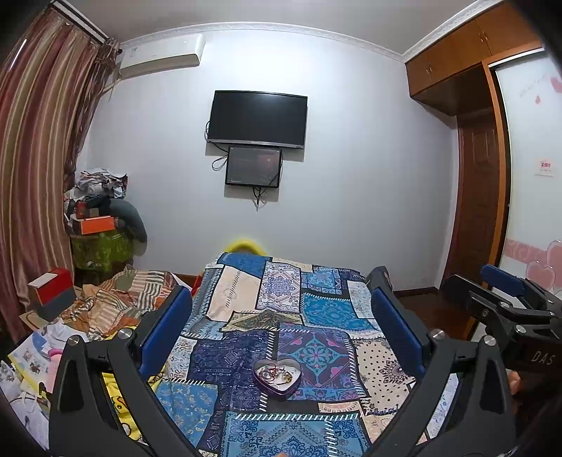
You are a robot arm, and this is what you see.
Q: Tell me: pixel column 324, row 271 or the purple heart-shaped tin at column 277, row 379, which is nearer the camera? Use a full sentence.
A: Between pixel column 324, row 271 and the purple heart-shaped tin at column 277, row 379, the one more in the foreground is the purple heart-shaped tin at column 277, row 379.
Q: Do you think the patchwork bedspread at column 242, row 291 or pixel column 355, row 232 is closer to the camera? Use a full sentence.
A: From the camera's viewpoint, the closer of the patchwork bedspread at column 242, row 291 and pixel column 355, row 232 is the patchwork bedspread at column 242, row 291.
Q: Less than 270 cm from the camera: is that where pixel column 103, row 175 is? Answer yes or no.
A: Yes
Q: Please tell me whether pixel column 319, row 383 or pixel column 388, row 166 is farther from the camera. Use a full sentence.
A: From the camera's viewpoint, the farther of pixel column 319, row 383 and pixel column 388, row 166 is pixel column 388, row 166.
